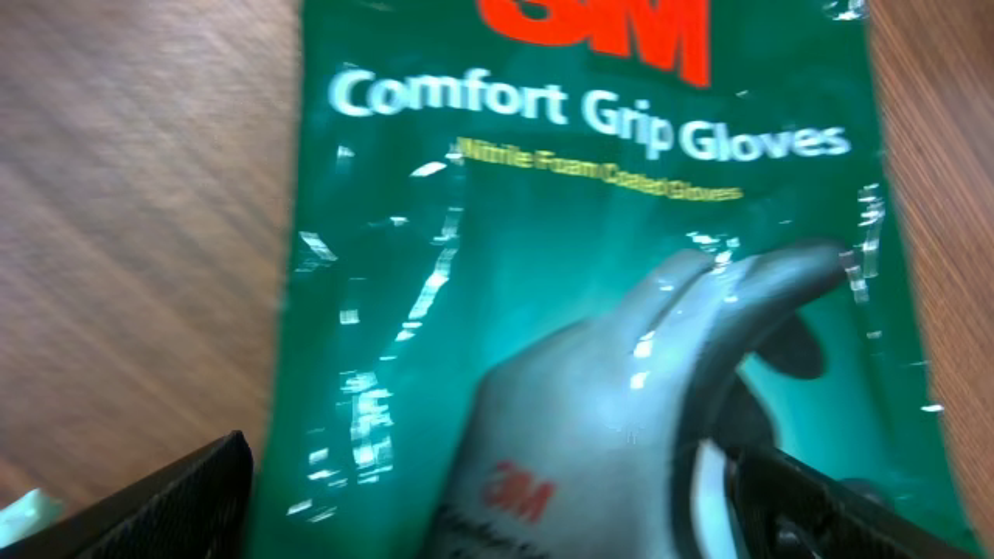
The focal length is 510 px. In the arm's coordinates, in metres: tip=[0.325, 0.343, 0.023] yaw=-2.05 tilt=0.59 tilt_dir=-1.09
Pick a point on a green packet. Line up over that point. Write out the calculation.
Green packet: pixel (685, 148)
Spot straight below the gripper: (440, 418)
Offset right in the image ≈ 0.074 m
Offset up in the image ≈ 0.077 m
Image right, in the arm's axes = (cos(yaw), sin(yaw)) = (cos(-2.05), sin(-2.05)) = (-0.461, -0.887)
Image up, in the arm's axes = (-sin(yaw), cos(yaw)) = (0.887, -0.461)
Move = offset right × image right + offset up × image up = 0.074 × (-0.461, -0.887) + 0.077 × (0.887, -0.461) = (0.034, -0.101) m
Target = tip + move = (0.325, 0.343) + (0.034, -0.101) = (0.359, 0.242) m
Length of the move = √(0.034² + (-0.101)²) = 0.107 m
Lined up already (within 0.02 m)? 0.107 ≥ 0.02, so no
